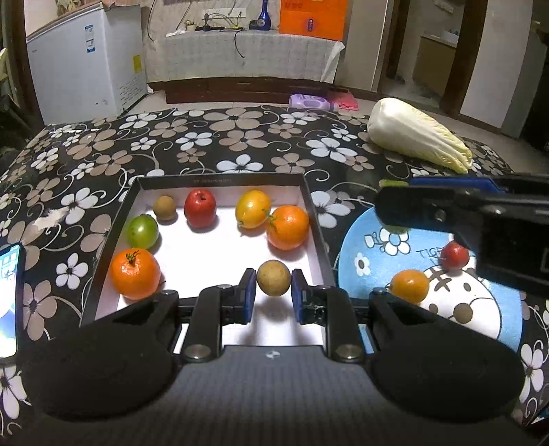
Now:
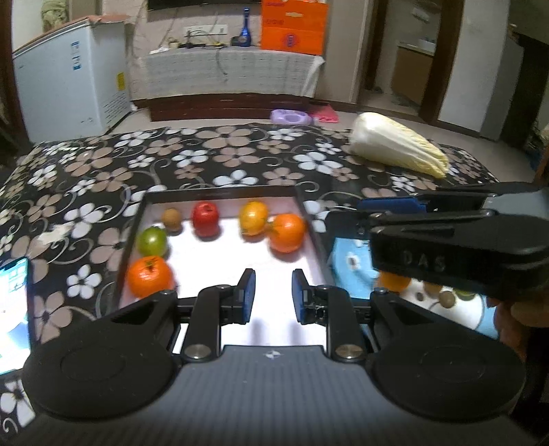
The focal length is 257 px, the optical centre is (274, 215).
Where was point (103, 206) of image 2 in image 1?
[99, 190]
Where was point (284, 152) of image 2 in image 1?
[295, 137]
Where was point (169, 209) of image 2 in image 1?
[162, 196]
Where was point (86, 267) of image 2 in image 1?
[76, 255]
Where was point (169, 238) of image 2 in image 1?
[160, 228]
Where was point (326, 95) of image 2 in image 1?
[346, 82]
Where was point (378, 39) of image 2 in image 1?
[400, 28]
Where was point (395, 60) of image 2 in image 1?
[418, 50]
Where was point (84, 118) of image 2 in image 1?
[99, 100]
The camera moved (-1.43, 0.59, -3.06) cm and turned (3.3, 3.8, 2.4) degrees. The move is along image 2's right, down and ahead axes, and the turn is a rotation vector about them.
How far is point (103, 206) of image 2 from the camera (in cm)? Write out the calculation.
Match in image 1: (99, 190)
Lens distortion: too large to triangulate
Depth by eye ≈ 29.7 cm
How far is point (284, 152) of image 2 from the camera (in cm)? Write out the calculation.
Match in image 1: (295, 137)
Lens distortion: small
Corrected for the turn = (295, 137) rotated by (-3.3, -3.8, -2.4) degrees = (275, 153)
Disparity in x = 275 - 284 = -9 px, too small to triangulate
Depth by eye ≈ 43.2 cm
